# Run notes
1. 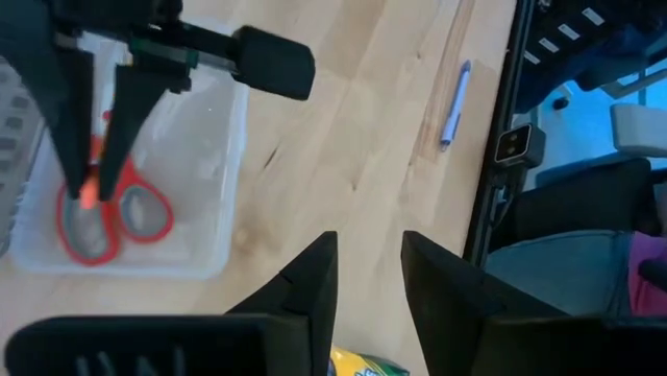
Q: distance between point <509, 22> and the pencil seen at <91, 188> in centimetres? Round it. ~58 cm
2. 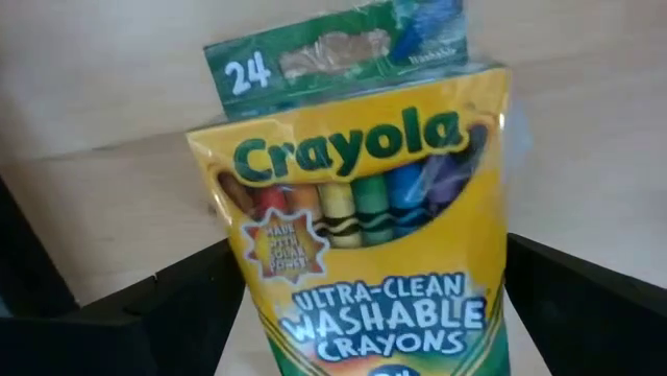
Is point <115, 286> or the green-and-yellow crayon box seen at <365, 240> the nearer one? That's the green-and-yellow crayon box seen at <365, 240>.
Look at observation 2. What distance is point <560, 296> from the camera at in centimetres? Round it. Depth: 7 cm.
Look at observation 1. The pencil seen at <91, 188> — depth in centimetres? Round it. It's 17 cm away.
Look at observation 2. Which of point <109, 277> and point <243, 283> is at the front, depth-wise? Point <243, 283> sits closer.
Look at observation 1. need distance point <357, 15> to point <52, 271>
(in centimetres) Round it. Approximately 39 cm.
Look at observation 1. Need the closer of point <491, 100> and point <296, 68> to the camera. Point <296, 68> is closer.
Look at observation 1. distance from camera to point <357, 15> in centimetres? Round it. That's 40 cm.
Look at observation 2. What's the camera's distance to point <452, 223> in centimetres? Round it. The depth is 8 cm.
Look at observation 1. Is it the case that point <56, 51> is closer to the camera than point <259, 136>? Yes
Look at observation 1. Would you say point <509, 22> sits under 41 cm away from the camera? No
